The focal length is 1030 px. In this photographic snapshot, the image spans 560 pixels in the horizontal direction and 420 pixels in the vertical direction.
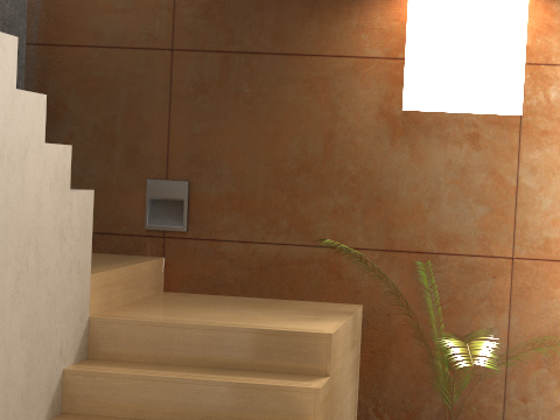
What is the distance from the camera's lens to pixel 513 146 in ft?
16.7

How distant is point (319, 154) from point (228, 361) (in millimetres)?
1358

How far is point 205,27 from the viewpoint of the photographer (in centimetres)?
539

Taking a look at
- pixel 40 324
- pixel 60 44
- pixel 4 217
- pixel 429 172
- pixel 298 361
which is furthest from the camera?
pixel 60 44

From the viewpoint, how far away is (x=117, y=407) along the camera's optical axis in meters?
4.22

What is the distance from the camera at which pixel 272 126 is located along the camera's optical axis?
17.5 feet

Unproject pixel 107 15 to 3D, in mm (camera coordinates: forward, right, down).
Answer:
(5494, -886, -1008)

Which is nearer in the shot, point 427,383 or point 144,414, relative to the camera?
point 144,414

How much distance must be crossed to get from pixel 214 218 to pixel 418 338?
4.01ft

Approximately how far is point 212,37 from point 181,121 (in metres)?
0.46

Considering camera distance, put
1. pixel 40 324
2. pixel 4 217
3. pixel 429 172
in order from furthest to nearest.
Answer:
1. pixel 429 172
2. pixel 40 324
3. pixel 4 217

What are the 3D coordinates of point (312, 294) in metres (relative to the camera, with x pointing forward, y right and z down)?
(5.32, 0.17, 0.43)

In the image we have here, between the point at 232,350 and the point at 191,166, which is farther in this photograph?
the point at 191,166

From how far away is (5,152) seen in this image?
3.68 m

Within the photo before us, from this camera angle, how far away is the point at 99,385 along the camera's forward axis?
4.23 meters

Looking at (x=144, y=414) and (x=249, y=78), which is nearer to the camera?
(x=144, y=414)

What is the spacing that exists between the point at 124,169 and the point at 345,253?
51.9 inches

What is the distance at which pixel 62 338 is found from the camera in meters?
4.24

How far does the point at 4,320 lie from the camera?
3.73m

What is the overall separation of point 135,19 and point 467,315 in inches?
90.2

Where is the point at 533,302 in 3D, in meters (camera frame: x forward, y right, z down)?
(5.09, 1.27, 0.46)

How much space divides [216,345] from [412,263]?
1.28 meters

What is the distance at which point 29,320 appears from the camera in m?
3.93
